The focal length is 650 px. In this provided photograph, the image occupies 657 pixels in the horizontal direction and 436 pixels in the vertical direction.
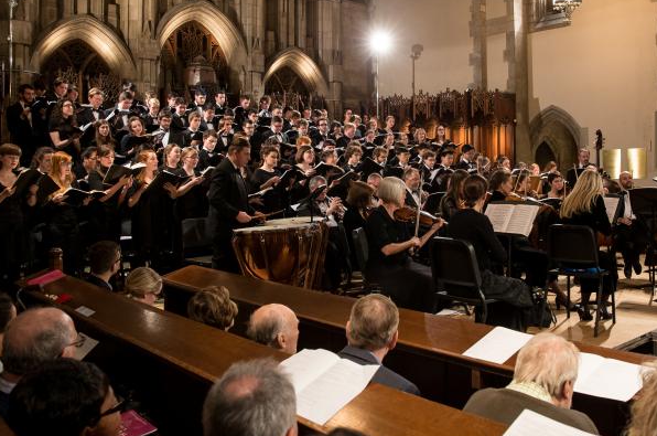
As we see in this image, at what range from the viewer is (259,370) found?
151 centimetres

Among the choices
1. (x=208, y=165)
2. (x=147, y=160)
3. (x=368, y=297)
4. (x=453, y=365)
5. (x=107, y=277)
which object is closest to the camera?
(x=368, y=297)

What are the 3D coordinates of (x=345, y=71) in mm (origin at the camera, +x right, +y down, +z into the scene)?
(468, -3982, 17615)

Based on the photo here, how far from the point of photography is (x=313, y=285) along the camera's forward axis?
5.96m

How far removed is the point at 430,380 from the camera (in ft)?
10.3

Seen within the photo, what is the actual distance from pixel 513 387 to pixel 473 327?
0.97 metres

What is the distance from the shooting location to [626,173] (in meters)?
9.50

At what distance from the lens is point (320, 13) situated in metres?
17.0

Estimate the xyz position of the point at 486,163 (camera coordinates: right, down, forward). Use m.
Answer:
(2.70, -0.92, 10.97)

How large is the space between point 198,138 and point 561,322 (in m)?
5.88

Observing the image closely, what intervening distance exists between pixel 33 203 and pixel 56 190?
284 mm

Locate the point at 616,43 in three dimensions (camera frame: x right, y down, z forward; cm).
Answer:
(601, -363, 1322)

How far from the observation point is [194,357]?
248cm

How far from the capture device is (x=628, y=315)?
6.05 m

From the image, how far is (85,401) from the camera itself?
1734 mm

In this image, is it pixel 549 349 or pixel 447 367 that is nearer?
pixel 549 349

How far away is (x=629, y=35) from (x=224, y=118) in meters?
8.59

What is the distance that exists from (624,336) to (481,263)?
149cm

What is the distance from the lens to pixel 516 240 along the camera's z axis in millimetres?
6062

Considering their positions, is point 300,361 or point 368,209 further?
point 368,209

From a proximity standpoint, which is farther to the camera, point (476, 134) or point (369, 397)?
point (476, 134)

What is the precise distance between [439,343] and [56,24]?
12.5 meters

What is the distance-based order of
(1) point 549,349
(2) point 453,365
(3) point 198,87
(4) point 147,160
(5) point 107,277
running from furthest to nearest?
(3) point 198,87, (4) point 147,160, (5) point 107,277, (2) point 453,365, (1) point 549,349
